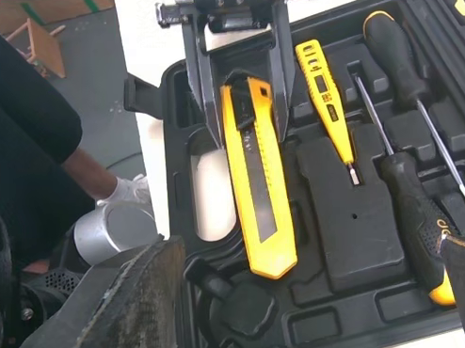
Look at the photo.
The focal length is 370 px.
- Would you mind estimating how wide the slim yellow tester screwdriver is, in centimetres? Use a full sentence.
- The slim yellow tester screwdriver is roughly 1.5 centimetres across.
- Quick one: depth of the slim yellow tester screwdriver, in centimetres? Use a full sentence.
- The range from the camera to the slim yellow tester screwdriver is 24.5 centimetres.
